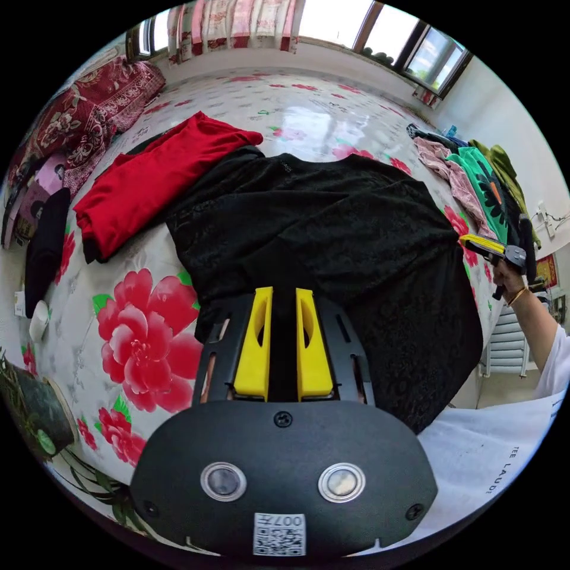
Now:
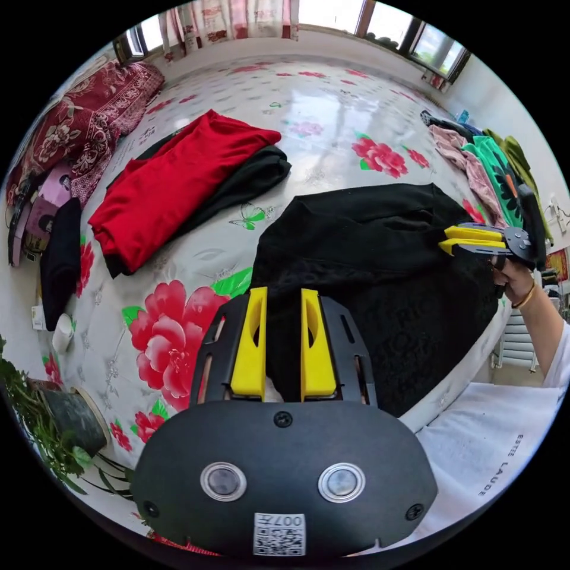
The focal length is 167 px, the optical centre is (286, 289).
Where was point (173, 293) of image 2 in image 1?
[140, 281]
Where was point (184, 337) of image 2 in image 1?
[146, 327]
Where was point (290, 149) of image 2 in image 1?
[270, 151]
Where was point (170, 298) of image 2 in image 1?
[137, 286]
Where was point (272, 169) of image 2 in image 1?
[248, 166]
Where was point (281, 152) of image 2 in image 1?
[259, 152]
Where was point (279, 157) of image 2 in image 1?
[256, 156]
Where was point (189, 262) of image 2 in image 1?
[158, 252]
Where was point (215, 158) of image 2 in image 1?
[196, 154]
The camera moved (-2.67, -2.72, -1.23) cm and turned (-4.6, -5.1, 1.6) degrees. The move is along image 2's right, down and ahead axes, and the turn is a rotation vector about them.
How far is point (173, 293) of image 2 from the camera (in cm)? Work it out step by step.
In image 1: (140, 281)
Lens distortion: too large to triangulate
Estimated depth: about 22.1 cm
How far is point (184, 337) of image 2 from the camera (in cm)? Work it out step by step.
In image 1: (146, 327)
Lens distortion: too large to triangulate
Estimated depth: about 21.2 cm
